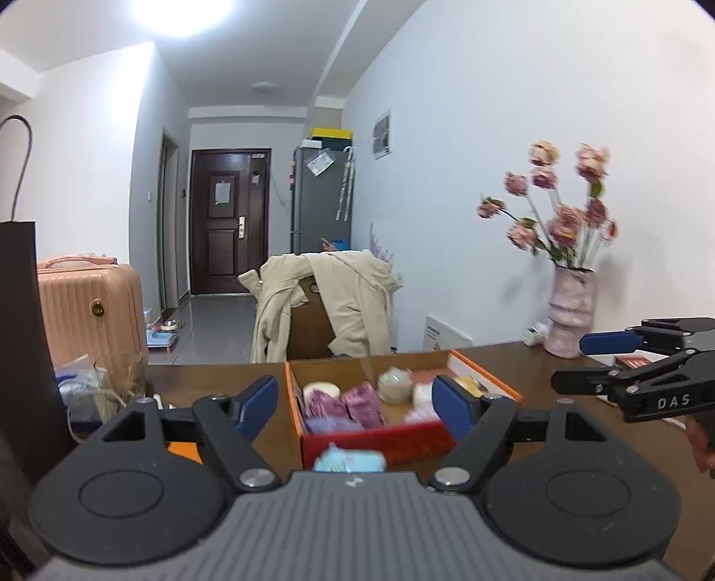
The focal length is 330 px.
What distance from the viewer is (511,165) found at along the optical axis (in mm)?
1066

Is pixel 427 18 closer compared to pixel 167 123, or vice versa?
pixel 427 18

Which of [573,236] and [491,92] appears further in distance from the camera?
[491,92]

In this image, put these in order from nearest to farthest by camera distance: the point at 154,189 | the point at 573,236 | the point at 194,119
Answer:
1. the point at 573,236
2. the point at 154,189
3. the point at 194,119

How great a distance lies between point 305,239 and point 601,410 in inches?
114.71

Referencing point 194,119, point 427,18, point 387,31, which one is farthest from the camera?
point 194,119

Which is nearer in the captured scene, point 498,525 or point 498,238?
point 498,525

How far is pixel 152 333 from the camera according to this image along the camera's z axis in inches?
98.86

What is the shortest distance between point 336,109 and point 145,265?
2667 mm

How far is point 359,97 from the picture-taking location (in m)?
2.819

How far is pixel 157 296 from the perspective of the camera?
3073 mm

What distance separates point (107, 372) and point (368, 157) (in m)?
2.607

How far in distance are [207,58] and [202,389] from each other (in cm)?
329.2

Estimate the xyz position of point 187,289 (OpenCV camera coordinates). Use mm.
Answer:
(-2457, -127, 4388)

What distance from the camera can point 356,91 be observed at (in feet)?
9.486

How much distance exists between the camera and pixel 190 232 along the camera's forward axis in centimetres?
428.9

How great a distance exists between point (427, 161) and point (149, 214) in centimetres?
262.0

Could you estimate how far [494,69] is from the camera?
103.8 cm

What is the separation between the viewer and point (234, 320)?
3451mm

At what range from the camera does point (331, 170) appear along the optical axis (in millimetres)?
2998

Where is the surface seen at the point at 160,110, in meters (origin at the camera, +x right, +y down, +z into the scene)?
(-1.971, -1.879, 2.522)

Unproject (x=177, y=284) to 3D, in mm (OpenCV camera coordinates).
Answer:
(-2298, -176, 3842)

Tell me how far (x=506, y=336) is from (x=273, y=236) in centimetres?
401.3
